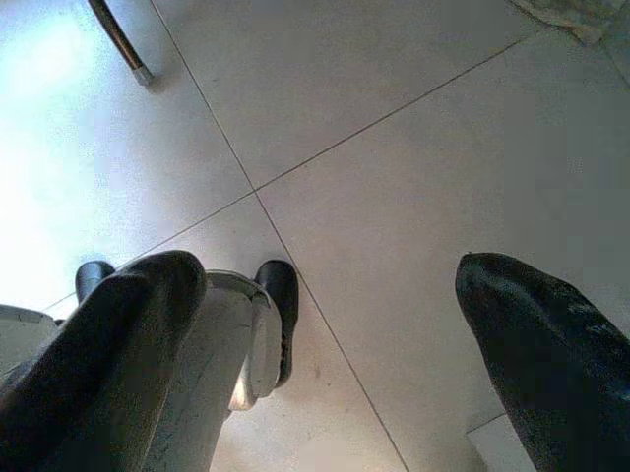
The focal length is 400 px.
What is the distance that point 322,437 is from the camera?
2.017 feet

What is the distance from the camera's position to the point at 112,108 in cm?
61.4

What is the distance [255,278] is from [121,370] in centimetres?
54.5

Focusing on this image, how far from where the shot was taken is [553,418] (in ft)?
0.221

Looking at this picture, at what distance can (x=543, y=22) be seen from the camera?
2.011ft

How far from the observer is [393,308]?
2.001 feet

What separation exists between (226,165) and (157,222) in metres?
0.139

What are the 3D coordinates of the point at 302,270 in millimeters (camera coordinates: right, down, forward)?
(-19, 61, 614)

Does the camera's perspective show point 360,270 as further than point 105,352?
Yes

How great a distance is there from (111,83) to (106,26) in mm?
83

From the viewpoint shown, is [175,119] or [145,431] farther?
[175,119]

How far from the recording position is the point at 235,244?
613 millimetres

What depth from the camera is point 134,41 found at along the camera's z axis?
2.007ft

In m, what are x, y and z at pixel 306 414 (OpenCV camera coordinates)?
(-0.013, 0.284, 0.616)

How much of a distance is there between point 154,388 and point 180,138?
59.0cm

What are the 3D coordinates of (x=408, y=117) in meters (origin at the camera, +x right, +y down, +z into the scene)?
(0.141, -0.174, 0.606)

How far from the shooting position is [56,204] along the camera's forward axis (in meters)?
0.619

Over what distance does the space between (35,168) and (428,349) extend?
2.219ft

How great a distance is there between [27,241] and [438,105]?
671mm

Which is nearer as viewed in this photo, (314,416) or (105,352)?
(105,352)

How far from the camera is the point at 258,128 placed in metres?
0.610
